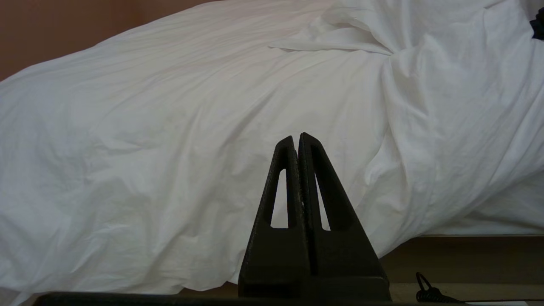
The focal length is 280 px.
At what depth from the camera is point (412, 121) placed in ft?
1.248

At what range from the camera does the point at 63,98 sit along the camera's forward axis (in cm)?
52.1

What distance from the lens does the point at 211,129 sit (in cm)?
44.5

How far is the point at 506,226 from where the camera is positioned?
48.9 centimetres

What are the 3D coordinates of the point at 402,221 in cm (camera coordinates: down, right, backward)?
(9.4, 18.4, -39.5)

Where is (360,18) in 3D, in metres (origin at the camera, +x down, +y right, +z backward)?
(-0.275, 0.172, -0.548)

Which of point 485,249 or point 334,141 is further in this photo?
point 485,249

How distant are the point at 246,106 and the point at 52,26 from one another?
193.2 cm

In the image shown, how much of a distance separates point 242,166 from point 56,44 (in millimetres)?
1933

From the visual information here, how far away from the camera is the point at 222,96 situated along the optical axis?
0.474 meters

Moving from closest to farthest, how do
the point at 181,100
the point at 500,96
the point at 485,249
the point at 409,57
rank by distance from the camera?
the point at 500,96 < the point at 409,57 < the point at 181,100 < the point at 485,249

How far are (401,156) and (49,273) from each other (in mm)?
595

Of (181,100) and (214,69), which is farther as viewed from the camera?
(214,69)

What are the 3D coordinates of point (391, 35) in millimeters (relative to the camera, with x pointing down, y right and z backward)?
(-221, 215, -502)

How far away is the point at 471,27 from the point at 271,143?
327mm

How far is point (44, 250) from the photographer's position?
450mm

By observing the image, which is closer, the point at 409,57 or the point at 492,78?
the point at 492,78

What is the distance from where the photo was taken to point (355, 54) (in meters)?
0.513

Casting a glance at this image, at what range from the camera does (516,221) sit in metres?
0.480

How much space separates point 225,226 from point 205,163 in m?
0.114

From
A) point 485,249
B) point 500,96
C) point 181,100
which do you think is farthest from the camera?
point 485,249

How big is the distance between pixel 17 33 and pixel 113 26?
0.905m

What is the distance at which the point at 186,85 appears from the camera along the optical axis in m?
0.512
